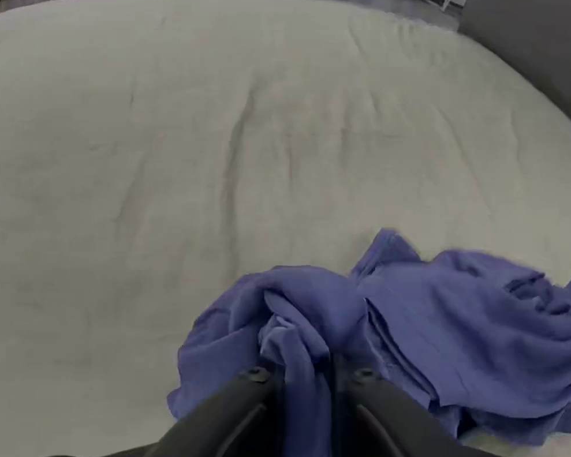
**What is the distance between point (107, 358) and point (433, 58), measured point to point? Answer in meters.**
0.867

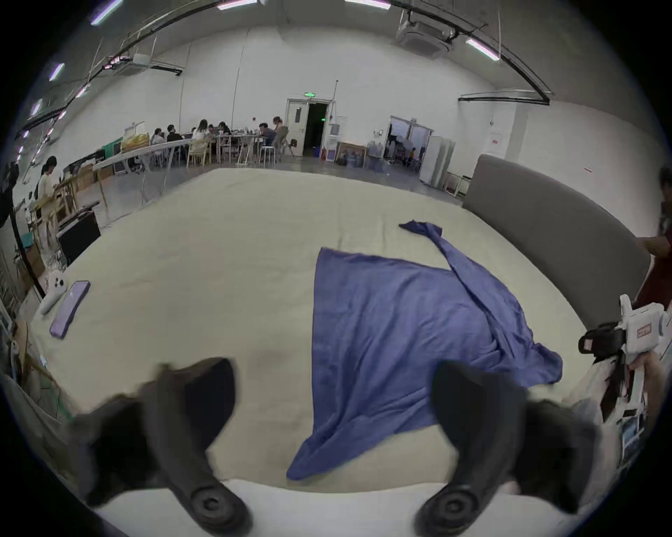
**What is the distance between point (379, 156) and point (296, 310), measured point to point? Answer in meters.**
6.975

